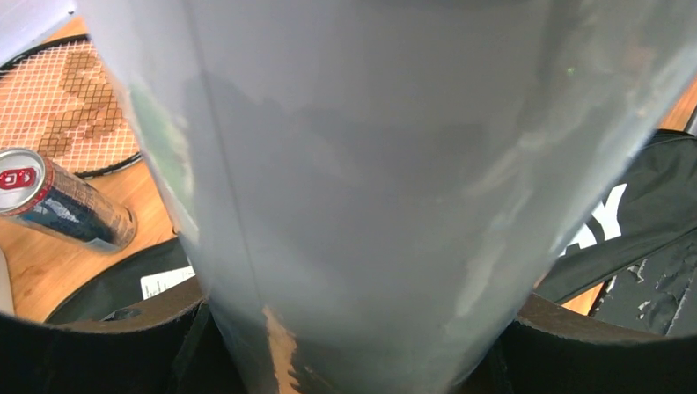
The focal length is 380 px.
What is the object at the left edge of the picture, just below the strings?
A drink can

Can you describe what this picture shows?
A large, shiny grey object fills the middle of the view, held close to the camera above a wooden surface with a can, a strung racket head and black bags or covers around it.

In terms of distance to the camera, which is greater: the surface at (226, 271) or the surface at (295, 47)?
Ranking the surface at (226, 271) and the surface at (295, 47) by depth, the farther comes out as the surface at (226, 271).

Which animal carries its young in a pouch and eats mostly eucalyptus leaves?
The koala carries its young in a pouch and eats mostly eucalyptus leaves.

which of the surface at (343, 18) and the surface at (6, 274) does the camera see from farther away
As for the surface at (343, 18) and the surface at (6, 274), the farther away is the surface at (6, 274).

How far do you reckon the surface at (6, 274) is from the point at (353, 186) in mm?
Measured point to point, the surface at (6, 274) and the point at (353, 186) are 468 mm apart.

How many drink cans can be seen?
One

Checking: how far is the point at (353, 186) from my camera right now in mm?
From where the picture was taken, the point at (353, 186) is about 47 mm away.

